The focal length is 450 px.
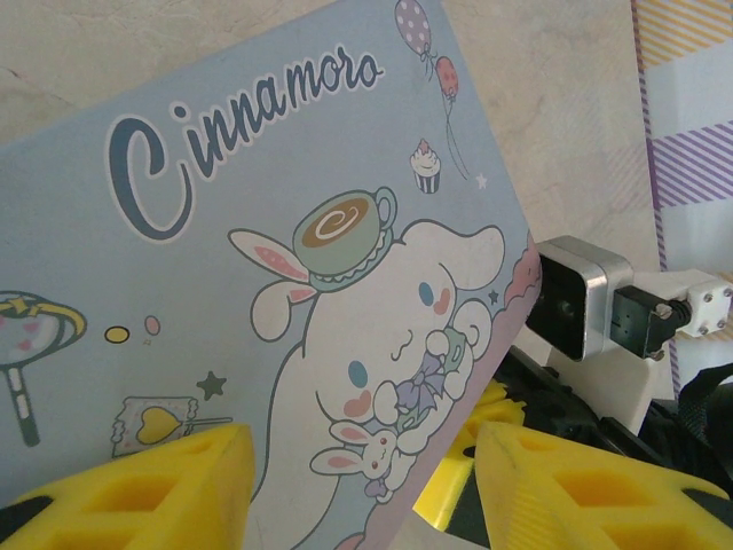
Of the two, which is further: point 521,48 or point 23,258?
point 521,48

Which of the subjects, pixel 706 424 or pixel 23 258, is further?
pixel 706 424

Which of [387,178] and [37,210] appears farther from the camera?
[387,178]

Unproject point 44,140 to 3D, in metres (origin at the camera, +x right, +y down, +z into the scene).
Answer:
(-0.053, -0.023, 0.075)

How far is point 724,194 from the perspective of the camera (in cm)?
53.2

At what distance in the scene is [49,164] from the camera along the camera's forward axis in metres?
0.075

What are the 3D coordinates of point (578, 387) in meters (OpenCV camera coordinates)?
(0.101, 0.051, 0.206)

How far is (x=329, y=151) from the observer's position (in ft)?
0.373

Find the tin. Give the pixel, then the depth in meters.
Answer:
[229,264], 0.096 meters

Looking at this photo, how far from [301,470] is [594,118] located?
1.434ft

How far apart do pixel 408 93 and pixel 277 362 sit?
0.285 ft

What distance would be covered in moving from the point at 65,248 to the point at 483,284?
12.4 cm

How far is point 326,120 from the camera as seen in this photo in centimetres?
11.3

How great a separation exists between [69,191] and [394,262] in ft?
0.262

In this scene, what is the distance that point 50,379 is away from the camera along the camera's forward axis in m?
0.074

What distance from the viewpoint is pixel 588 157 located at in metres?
0.403

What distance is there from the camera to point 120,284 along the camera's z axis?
81 mm

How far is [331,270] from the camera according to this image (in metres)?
0.114
